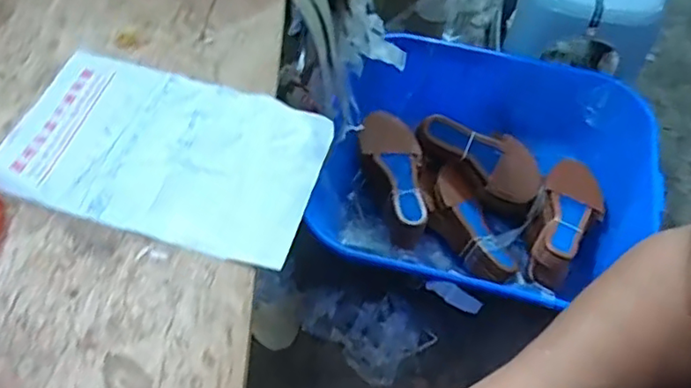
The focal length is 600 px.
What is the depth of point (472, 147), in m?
1.14
